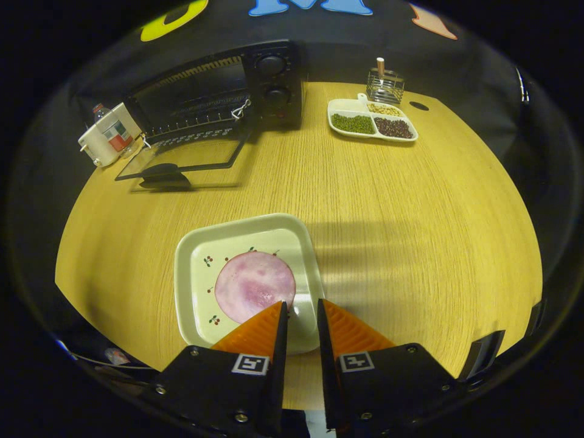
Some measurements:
Operator: how far the plate at pixel (188, 267) from the ham slice at pixel (253, 285)
a: 3.4 in
b: 7.3 in
Robot: a
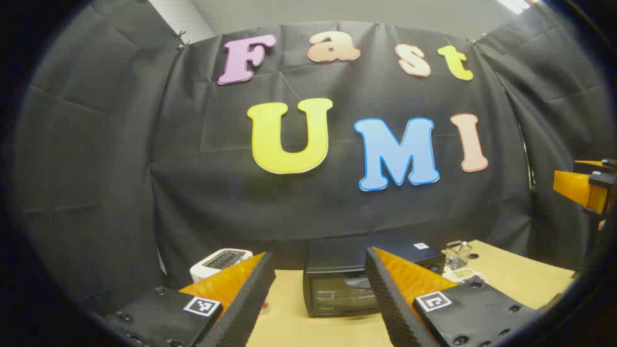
Operator: how far the black electric oven at pixel (345, 285) from the white toaster at pixel (220, 262)
a: 14.1 in
b: 5.2 in
c: 8.6 in
d: 23.2 in
Robot: a
